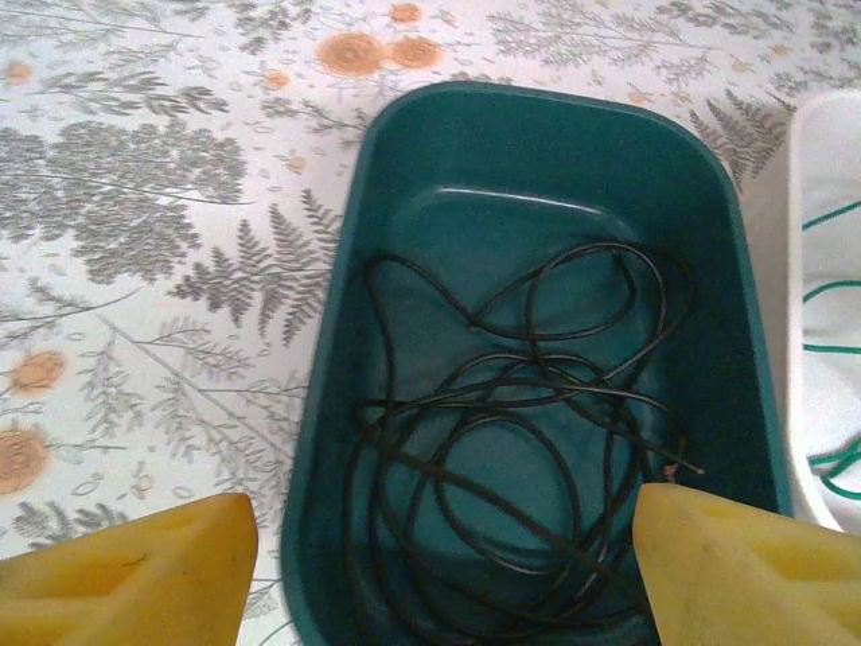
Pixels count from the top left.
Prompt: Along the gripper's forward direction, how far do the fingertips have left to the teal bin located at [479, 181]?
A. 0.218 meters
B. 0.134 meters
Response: A. 0.218 meters

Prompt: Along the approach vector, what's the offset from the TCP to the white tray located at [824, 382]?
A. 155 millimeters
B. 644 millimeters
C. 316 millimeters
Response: A. 155 millimeters

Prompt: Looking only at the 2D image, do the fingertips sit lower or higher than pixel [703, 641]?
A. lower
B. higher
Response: B. higher

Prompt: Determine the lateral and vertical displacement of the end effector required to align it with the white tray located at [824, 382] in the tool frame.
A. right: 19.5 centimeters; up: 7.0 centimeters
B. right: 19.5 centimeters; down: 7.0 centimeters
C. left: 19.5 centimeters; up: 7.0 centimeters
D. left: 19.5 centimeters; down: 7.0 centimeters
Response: B. right: 19.5 centimeters; down: 7.0 centimeters

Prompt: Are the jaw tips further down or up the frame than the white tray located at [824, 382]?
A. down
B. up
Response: A. down

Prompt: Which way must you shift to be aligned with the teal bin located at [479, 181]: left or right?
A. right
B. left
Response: A. right

